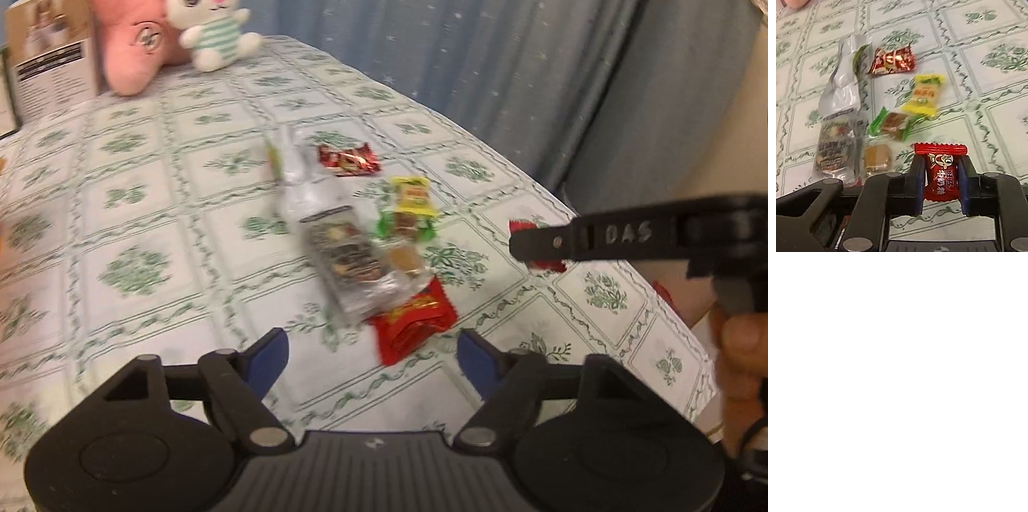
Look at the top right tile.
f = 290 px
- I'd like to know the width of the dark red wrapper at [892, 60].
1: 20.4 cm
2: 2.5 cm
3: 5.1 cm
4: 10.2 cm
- 2
